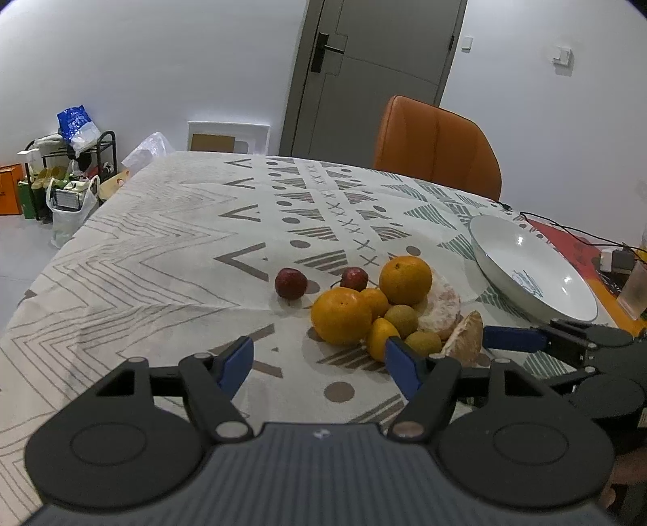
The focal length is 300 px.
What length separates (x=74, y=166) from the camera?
46.85 inches

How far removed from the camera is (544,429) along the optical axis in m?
0.046

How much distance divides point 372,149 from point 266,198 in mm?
1507

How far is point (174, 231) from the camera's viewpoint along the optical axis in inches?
9.90

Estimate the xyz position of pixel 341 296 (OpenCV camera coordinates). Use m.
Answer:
(0.013, 0.016, 0.188)

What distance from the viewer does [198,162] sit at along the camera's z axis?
16.08 inches

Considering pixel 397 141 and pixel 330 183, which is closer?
pixel 330 183

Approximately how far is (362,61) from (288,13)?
490 mm

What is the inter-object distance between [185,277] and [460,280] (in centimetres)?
25.5

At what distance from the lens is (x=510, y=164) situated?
106.6cm

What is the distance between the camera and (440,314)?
0.218 m

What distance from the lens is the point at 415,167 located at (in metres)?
0.760

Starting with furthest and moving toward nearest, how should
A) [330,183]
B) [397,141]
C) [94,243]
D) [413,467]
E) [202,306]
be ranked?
[397,141] → [330,183] → [94,243] → [202,306] → [413,467]

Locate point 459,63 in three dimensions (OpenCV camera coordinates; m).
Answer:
(0.799, -1.190, 1.291)

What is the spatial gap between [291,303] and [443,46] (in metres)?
1.882

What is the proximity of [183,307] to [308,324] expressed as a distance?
8.7cm

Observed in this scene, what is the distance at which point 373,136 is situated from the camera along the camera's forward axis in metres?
1.617

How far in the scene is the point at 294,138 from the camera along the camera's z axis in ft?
5.129

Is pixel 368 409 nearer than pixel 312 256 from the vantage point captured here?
Yes

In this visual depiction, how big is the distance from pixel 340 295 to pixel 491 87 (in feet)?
5.031

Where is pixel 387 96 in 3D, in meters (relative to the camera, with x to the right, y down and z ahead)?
(0.380, -0.993, 1.478)

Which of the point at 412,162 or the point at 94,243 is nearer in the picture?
the point at 94,243

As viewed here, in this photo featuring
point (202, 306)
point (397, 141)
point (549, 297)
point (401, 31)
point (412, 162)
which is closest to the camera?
point (202, 306)
